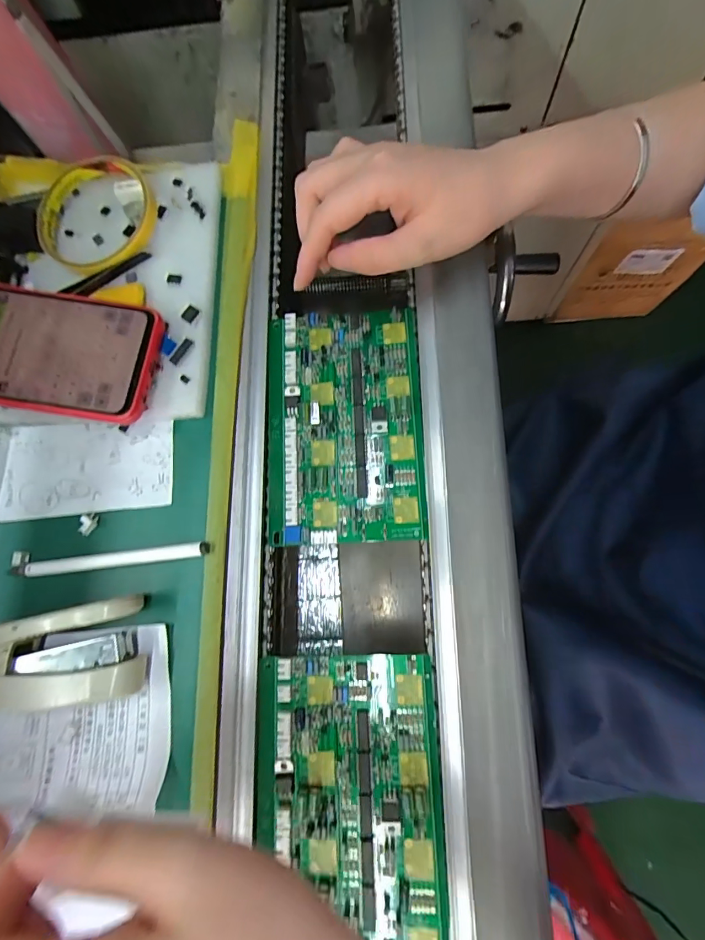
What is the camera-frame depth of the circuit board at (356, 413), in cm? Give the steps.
Opposite edges: (346, 314), (346, 541)
Physical span across the line of sight: about 14.7 cm
Span in the image = 541 - 314 = 227 px
Focal length: about 440 px
Distance from the camera = focal length * physical span / span in the image = 440 * 14.7 / 227 = 28.5 cm
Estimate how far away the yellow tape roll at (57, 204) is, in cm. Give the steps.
Opposite edges: (37, 216), (157, 216)
Physical span across the line of sight: about 8.1 cm
Span in the image = 157 - 37 = 120 px
Distance from the camera = focal length * physical span / span in the image = 440 * 8.1 / 120 = 29.7 cm
